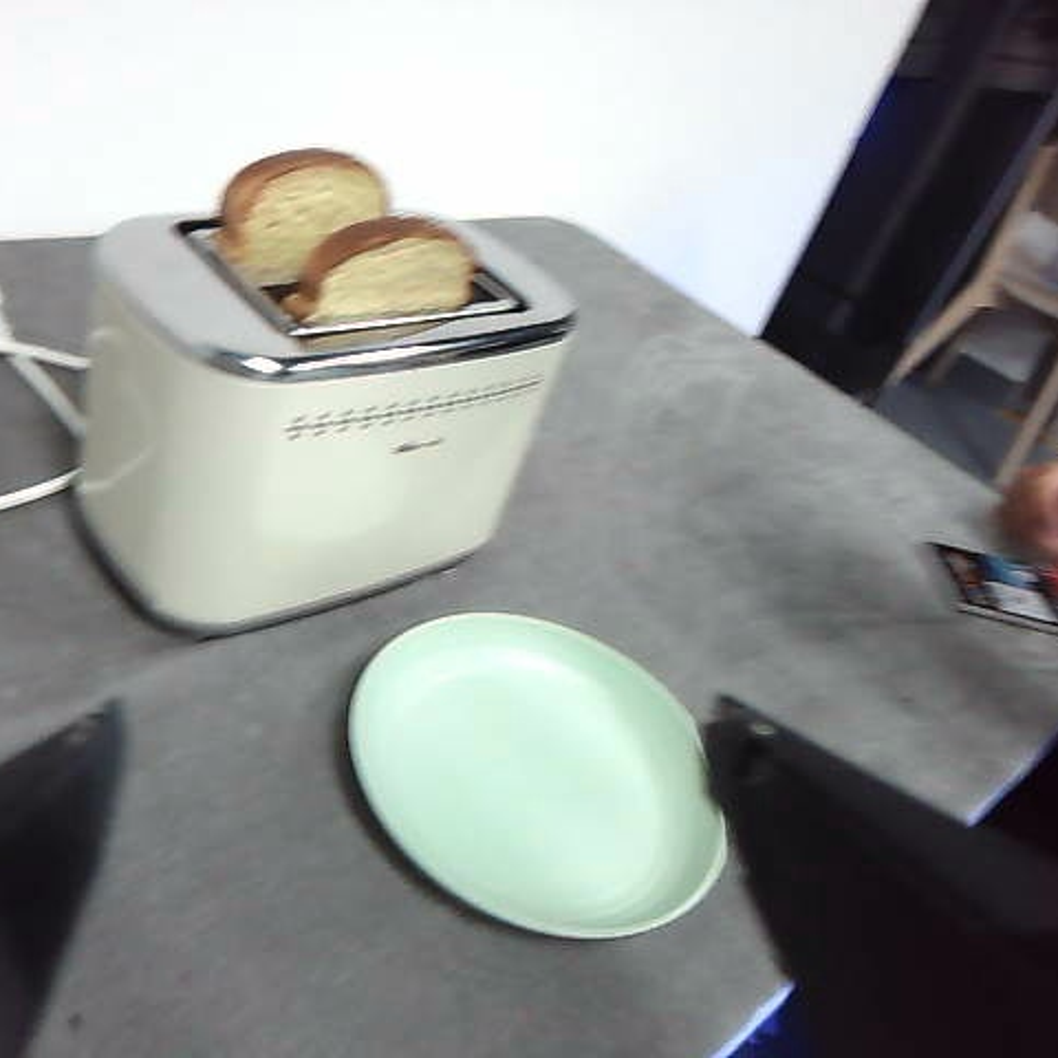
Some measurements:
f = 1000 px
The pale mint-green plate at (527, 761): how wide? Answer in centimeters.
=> 20.3 cm.
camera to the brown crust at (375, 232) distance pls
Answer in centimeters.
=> 45.9 cm.
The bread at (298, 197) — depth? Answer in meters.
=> 0.516 m.
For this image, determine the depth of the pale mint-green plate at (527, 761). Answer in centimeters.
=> 52.6 cm.
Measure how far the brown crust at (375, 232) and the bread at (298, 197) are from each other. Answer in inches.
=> 3.1 in.
